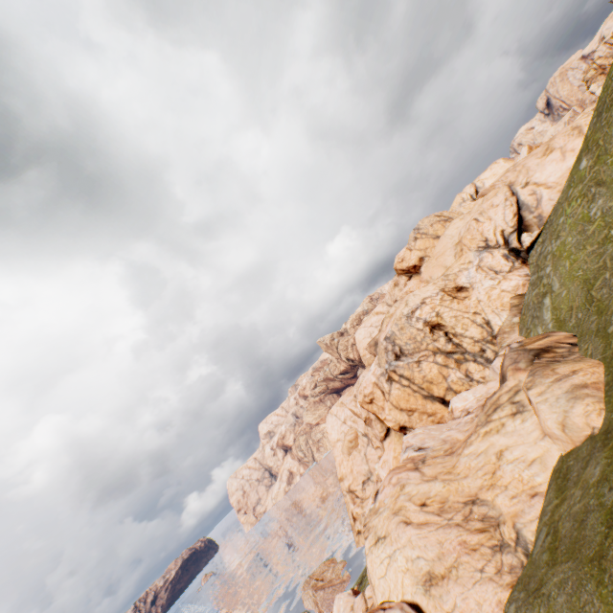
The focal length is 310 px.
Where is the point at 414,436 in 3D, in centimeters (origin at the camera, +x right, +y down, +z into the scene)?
(978, 1178, 2783)

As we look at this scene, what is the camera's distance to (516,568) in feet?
41.5

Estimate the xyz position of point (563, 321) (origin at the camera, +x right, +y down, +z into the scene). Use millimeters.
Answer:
(18997, 1097, 22641)

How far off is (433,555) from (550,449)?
26.4 feet

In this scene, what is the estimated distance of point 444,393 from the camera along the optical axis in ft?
123

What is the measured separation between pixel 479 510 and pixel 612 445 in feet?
23.9

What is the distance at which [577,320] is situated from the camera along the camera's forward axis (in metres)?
21.3

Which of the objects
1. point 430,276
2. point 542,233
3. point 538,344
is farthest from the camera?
point 430,276

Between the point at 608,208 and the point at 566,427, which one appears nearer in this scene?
the point at 566,427

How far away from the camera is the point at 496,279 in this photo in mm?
37750

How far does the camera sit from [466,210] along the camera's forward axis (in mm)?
62250

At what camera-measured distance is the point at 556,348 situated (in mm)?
20500

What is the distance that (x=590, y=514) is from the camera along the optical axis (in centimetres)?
1023

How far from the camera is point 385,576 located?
1644cm

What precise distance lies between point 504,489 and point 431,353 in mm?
23300

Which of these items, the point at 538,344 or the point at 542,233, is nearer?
the point at 538,344

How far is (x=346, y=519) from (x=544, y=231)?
68516 millimetres

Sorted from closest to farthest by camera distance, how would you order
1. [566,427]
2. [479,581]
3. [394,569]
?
[479,581] → [566,427] → [394,569]

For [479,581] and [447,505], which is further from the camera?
[447,505]

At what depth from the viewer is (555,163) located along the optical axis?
34.9 metres

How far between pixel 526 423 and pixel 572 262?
1371 cm

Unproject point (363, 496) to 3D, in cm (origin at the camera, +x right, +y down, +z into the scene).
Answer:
(1128, 3765, 6069)

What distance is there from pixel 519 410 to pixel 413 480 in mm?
8007
